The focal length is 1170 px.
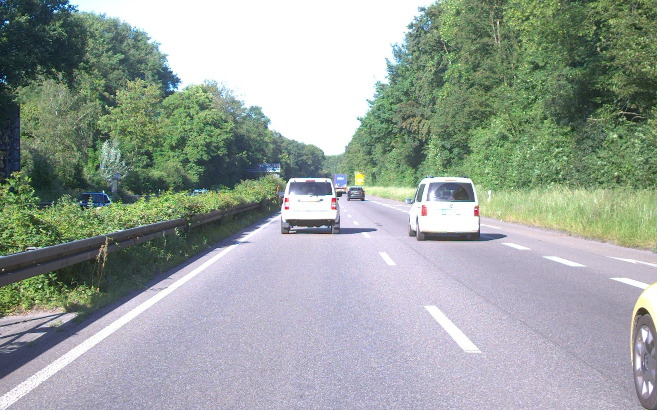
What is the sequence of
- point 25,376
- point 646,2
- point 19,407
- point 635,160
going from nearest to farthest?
point 19,407
point 25,376
point 646,2
point 635,160

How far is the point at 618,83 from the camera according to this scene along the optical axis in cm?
4714

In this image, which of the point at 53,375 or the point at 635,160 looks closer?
the point at 53,375

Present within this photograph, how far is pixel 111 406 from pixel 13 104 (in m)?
62.6

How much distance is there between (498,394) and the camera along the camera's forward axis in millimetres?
8713

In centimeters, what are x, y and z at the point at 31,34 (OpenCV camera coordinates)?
(-1594, -897, 6344)

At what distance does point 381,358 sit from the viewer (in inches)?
415

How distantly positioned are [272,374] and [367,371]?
815 mm

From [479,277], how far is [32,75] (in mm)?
44503

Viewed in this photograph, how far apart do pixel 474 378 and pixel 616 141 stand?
40.5 meters

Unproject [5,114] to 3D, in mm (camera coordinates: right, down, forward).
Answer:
(-17871, -4765, 65324)

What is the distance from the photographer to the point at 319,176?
35.6 m

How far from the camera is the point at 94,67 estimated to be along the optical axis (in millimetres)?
67594

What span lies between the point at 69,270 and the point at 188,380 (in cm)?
608

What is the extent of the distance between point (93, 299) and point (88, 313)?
1.05 metres

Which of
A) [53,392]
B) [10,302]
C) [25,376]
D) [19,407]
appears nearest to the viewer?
[19,407]

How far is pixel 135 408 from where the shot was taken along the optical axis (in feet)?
26.4

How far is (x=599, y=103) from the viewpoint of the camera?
49659 millimetres

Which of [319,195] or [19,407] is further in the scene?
[319,195]

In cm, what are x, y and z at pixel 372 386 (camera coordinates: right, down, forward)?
(36, 142, 899)

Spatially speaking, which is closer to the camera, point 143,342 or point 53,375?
point 53,375

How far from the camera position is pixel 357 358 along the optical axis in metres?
10.4

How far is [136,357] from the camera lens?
10.4 metres
